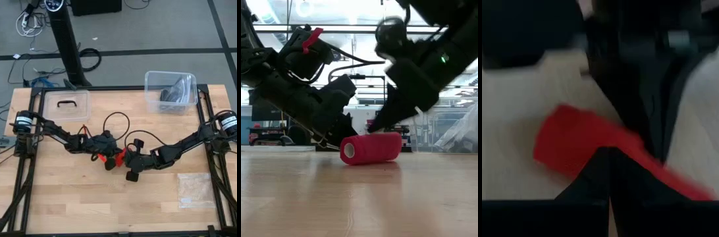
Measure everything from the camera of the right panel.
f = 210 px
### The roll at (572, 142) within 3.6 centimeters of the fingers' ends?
yes

